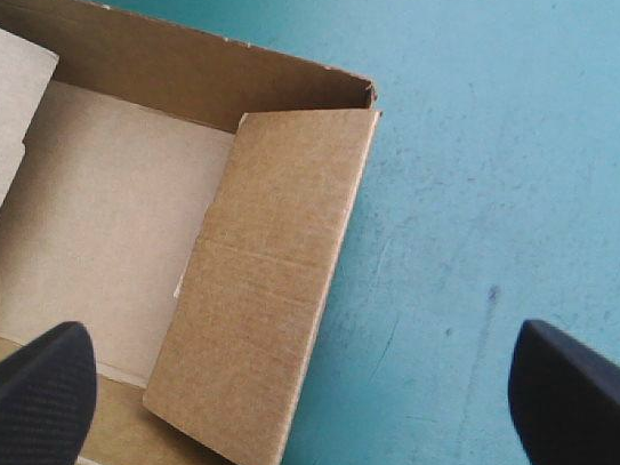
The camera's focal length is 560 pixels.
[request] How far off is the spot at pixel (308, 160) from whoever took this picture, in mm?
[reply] Roughly 269 millimetres
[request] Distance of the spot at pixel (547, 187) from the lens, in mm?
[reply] Roughly 375 millimetres
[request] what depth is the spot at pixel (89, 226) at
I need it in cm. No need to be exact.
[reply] Roughly 37 centimetres
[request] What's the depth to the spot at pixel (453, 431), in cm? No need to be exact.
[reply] Roughly 34 centimetres
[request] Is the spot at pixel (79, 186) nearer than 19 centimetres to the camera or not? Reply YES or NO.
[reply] NO
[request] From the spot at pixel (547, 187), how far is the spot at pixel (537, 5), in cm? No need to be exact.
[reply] Roughly 14 centimetres
